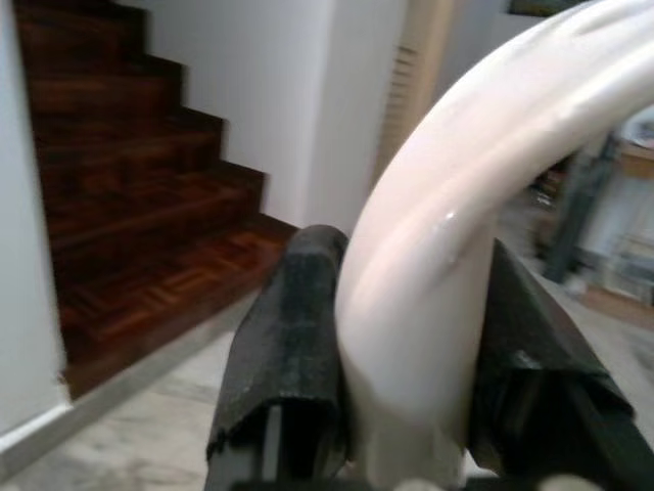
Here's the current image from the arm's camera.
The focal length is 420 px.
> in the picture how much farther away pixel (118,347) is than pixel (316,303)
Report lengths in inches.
34.2
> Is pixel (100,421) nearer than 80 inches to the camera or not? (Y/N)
Y.
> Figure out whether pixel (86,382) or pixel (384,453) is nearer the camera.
pixel (384,453)
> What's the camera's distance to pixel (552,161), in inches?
2.5
